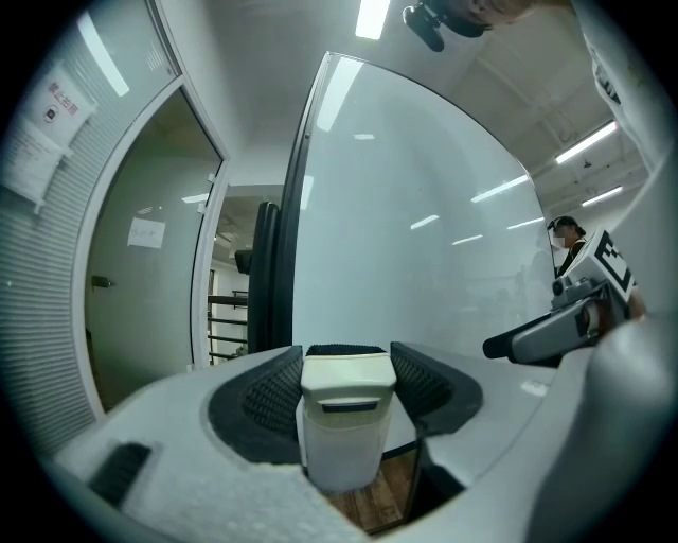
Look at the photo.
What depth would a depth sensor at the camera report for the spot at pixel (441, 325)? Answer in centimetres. 18cm
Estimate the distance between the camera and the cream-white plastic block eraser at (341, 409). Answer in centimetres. 7cm
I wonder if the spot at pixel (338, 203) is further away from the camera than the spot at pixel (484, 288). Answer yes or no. no
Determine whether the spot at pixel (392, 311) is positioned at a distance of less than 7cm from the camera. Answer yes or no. no
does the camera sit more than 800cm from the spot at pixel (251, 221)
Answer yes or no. no
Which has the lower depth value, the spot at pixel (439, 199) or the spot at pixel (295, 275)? the spot at pixel (295, 275)
